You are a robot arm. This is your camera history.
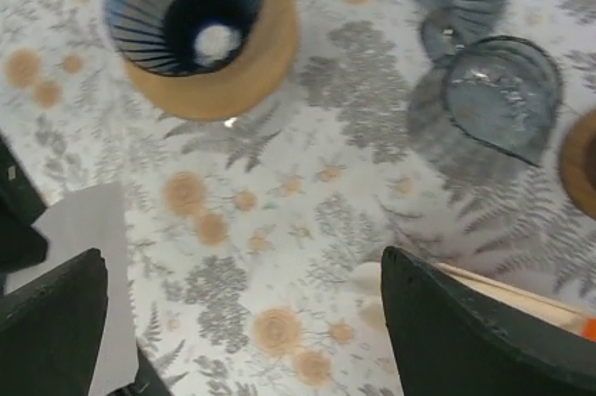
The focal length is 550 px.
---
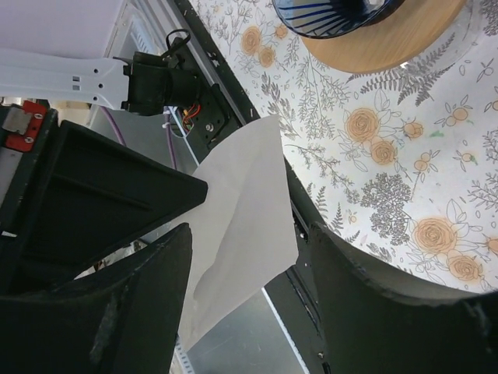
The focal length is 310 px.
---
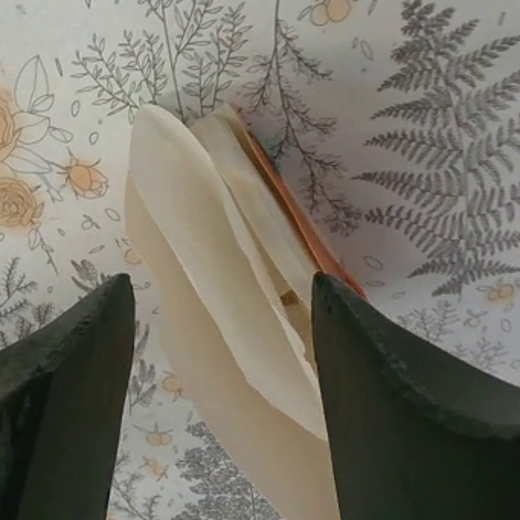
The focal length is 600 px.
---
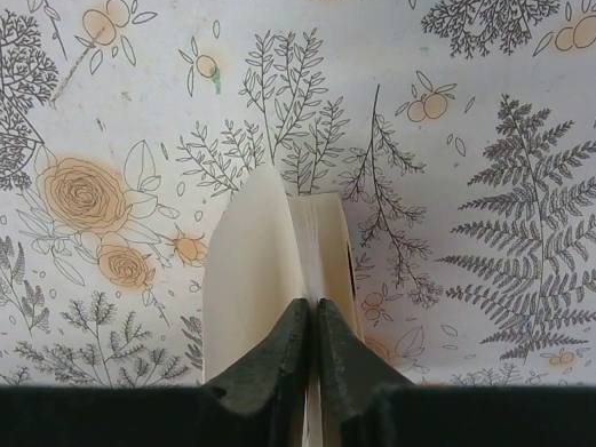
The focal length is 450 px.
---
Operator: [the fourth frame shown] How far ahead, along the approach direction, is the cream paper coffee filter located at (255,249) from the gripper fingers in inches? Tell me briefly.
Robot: Estimated 1.6 inches.
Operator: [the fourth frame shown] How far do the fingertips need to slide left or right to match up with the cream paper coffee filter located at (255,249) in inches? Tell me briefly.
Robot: 0.9 inches to the left.
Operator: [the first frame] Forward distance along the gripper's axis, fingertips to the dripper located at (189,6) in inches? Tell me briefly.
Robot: Something like 9.7 inches.
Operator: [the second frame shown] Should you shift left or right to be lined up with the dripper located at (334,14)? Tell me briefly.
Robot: Right.
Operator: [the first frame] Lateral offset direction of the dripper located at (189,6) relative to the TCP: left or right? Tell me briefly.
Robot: My answer: left.
